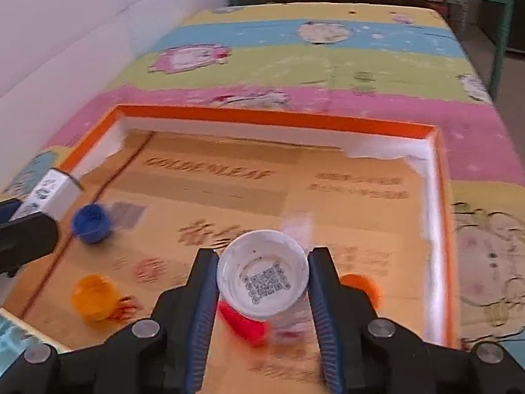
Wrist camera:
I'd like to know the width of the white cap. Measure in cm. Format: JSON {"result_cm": 3.0}
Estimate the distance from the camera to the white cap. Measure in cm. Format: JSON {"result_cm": 11.7}
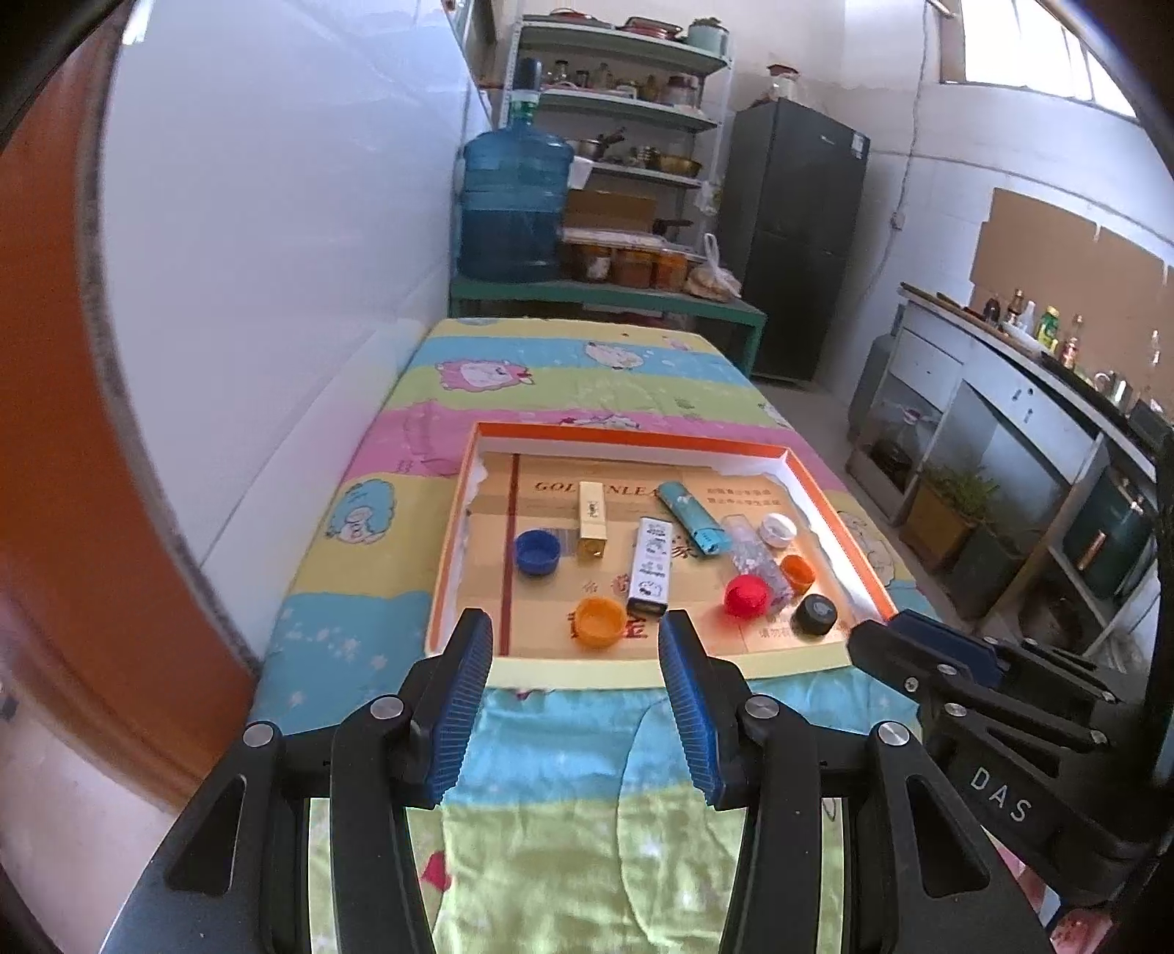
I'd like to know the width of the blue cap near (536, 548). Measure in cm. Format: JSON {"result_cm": 3.0}
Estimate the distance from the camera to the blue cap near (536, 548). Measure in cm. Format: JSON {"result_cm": 30.1}
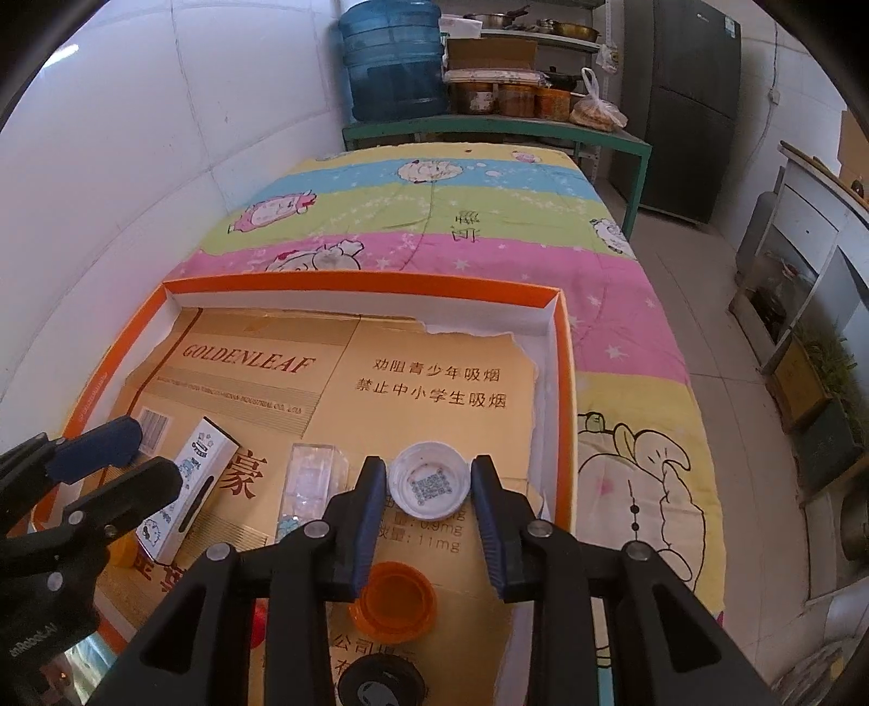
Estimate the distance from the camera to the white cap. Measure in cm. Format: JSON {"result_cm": 12.3}
